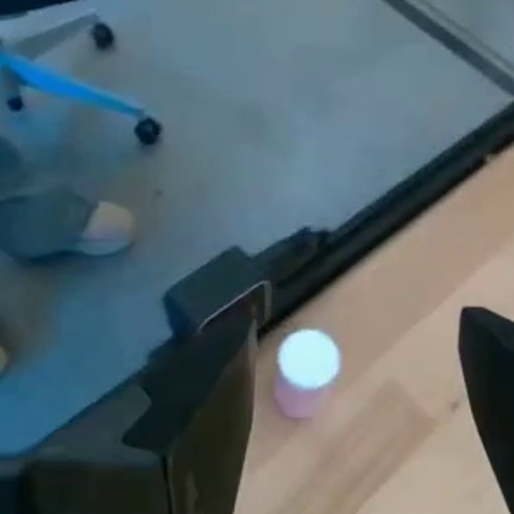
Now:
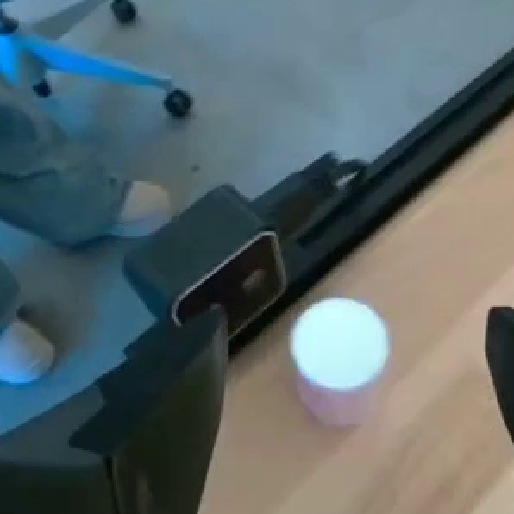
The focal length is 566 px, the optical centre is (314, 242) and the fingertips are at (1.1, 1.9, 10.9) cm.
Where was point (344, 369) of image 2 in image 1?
[306, 376]
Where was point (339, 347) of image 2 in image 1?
[304, 360]
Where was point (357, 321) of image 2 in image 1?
[318, 343]
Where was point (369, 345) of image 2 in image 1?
[326, 361]
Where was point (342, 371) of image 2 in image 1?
[304, 377]
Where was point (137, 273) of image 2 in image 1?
[173, 302]
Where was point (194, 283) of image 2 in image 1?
[214, 312]
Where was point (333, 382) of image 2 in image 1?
[302, 383]
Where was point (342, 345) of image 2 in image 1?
[306, 359]
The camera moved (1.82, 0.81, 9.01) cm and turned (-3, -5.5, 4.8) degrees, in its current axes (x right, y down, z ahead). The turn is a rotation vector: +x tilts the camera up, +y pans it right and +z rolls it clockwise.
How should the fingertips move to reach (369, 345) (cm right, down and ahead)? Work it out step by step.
Match in image 1: (326, 361)
Lens distortion: small, but there's too little parallax to triangulate reliably
Depth: about 15.5 cm
Right of the camera = (x - centre x) * depth / focal length = (369 - 314) * 15.5 / 566 = 1.5 cm
Down from the camera = (y - centre y) * depth / focal length = (345 - 242) * 15.5 / 566 = 2.8 cm
From the fingertips = (right, down, depth) - fingertips = (1.5, 2.8, 15.5) - (1.1, 1.9, 10.9) = (0.4, 0.9, 4.6) cm
Would the fingertips close on that exact spot? no
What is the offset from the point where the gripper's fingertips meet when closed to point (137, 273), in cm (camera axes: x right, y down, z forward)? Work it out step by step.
Match in image 1: (173, 302)
Lens distortion: small
Corrected for the turn = (173, 302) rotated by (3, 5.5, -4.8) degrees = (234, 280)
Shift in x = 234 - 137 = 97 px
Pixels from centre = 234 - 314 = -80 px
Depth = (focal length * move right - pixels from centre * move ahead) / shift = (566 * 1.82 - (-80) * 9.01) / 97 = (1030.12 - (-720.8)) / 97 = 1750.92 / 97 = 18.1 cm
Right of the camera = (x - centre x) * depth / focal length = (137 - 314) * 18.1 / 566 = -5.7 cm
Down from the camera = (y - centre y) * depth / focal length = (273 - 242) * 18.1 / 566 = 1.0 cm
From the fingertips = (right, down, depth) - fingertips = (-5.7, 1.0, 18.1) - (1.1, 1.9, 10.9) = (-6.8, -0.9, 7.2) cm
Would the fingertips close on that exact spot? no
